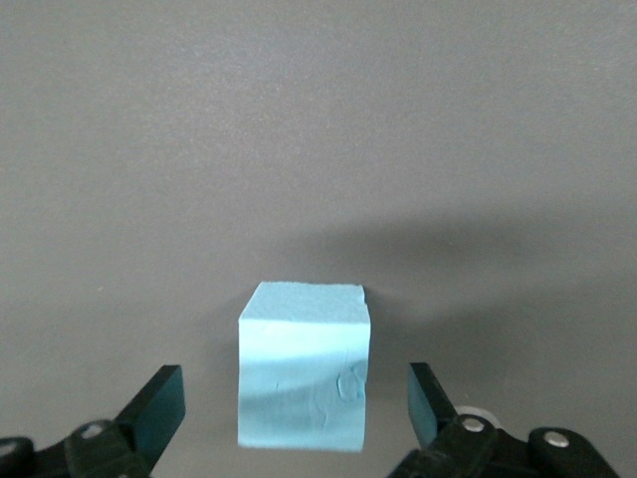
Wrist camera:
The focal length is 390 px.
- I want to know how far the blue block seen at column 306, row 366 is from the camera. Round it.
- 16 centimetres from the camera.
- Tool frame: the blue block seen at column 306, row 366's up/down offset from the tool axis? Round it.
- Moving 1 centimetre up aligns it.
